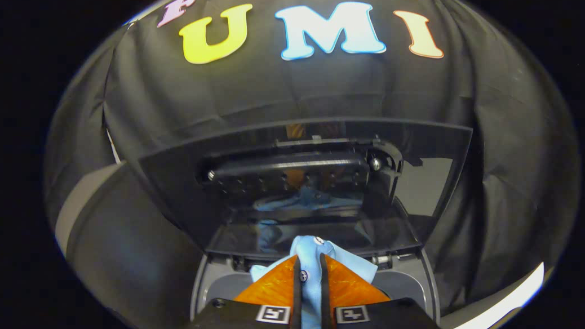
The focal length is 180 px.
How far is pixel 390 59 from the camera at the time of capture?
45.0 cm

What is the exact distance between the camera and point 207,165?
0.18 meters

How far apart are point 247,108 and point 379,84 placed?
0.48 metres

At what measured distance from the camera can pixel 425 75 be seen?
1.464 ft

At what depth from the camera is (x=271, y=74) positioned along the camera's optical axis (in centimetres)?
56.1

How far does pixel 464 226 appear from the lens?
0.53 m

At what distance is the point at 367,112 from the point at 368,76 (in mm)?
152

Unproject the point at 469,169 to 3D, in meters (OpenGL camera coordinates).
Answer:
(0.780, -0.002, -0.512)

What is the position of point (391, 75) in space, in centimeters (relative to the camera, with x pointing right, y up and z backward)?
(32.2, 36.3, -48.2)

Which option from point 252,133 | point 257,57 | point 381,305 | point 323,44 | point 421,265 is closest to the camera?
point 381,305

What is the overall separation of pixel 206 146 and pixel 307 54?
1.796 feet

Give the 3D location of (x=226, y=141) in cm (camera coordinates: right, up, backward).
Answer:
(-5.9, 2.4, -15.4)

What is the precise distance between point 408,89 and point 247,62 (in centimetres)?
58.4

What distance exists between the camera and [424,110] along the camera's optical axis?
521mm

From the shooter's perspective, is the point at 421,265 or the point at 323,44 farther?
the point at 323,44

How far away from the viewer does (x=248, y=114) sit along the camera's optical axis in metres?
0.64

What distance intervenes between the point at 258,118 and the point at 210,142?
524mm

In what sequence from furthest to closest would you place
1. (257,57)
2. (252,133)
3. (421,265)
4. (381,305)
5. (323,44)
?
(257,57) → (323,44) → (421,265) → (252,133) → (381,305)

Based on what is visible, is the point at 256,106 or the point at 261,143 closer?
the point at 261,143

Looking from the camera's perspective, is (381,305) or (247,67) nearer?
(381,305)

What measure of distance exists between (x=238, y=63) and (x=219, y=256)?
2.223 ft

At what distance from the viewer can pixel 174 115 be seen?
62.6 cm

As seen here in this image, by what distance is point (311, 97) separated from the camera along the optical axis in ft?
1.91
